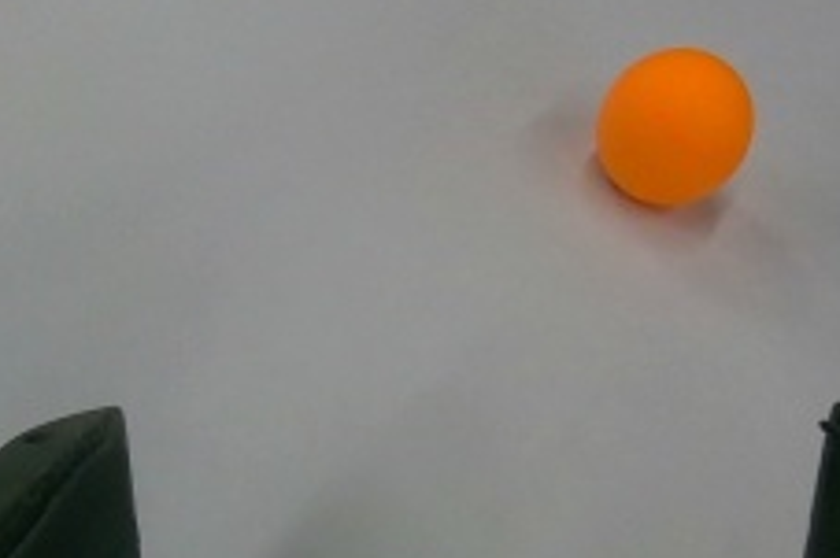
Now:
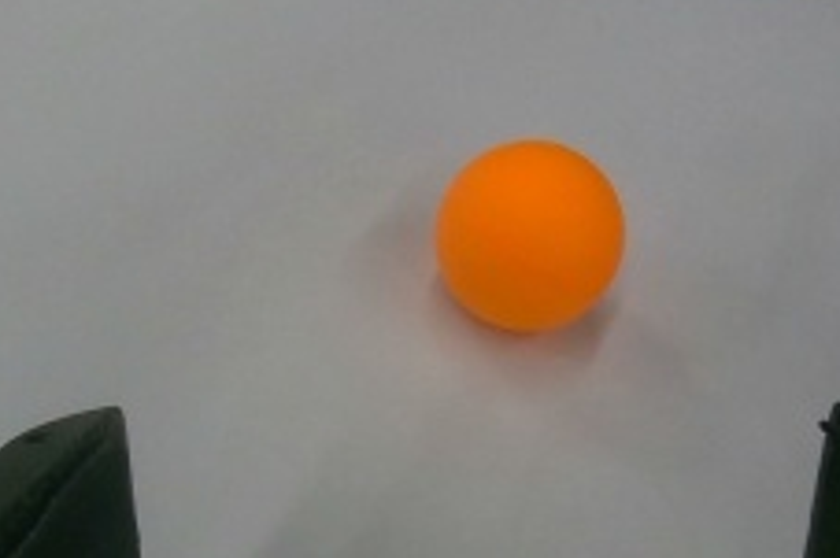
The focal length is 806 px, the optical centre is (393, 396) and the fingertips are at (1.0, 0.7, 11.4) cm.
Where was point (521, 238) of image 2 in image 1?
[677, 118]
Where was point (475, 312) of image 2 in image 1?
[623, 186]
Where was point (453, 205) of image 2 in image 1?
[615, 96]
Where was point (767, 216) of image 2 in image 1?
out of view
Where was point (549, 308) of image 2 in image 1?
[690, 181]
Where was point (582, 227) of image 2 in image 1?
[726, 114]
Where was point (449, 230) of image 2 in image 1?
[609, 117]
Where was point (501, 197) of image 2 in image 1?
[657, 90]
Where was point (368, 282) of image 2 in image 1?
[532, 159]
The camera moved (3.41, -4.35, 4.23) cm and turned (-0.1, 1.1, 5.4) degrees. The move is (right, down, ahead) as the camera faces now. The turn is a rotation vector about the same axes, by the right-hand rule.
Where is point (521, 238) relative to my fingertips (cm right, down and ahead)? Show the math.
Match in image 1: (677, 118)
Lens distortion: small
Corrected for the turn = (677, 118) rotated by (0.1, -1.1, -5.4) degrees = (633, 94)
Parallax in y = 94 - 238 = -144 px
Pixels from centre = 94 - 396 = -302 px
Depth = (focal length * move down - pixels from centre * move ahead) / parallax = (806 * (-4.35) - (-302) * 4.23) / (-144) = (-3506.1 - (-1277.46)) / (-144) = -2228.64 / (-144) = 15.5 cm
Right of the camera = (x - centre x) * depth / focal length = (521 - 393) * 15.5 / 806 = 2.5 cm
Down from the camera = (y - centre y) * depth / focal length = (238 - 396) * 15.5 / 806 = -3.0 cm
Offset = (right, down, depth) - fingertips = (2.5, -3.0, 15.5) - (1.0, 0.7, 11.4) = (1.5, -3.7, 4.1) cm
Would the fingertips close on that exact spot? no
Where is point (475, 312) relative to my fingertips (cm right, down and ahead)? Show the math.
Match in image 1: (623, 186)
Lens distortion: small
Corrected for the turn = (623, 186) rotated by (0.1, -1.1, -5.4) degrees = (586, 166)
Parallax in y = 166 - 312 = -146 px
Pixels from centre = 166 - 396 = -230 px
Depth = (focal length * move down - pixels from centre * move ahead) / parallax = (806 * (-4.35) - (-230) * 4.23) / (-146) = (-3506.1 - (-972.9)) / (-146) = -2533.2 / (-146) = 17.4 cm
Right of the camera = (x - centre x) * depth / focal length = (475 - 393) * 17.4 / 806 = 1.8 cm
Down from the camera = (y - centre y) * depth / focal length = (312 - 396) * 17.4 / 806 = -1.8 cm
Offset = (right, down, depth) - fingertips = (1.8, -1.8, 17.4) - (1.0, 0.7, 11.4) = (0.8, -2.5, 6.0) cm
Would the fingertips close on that exact spot? no
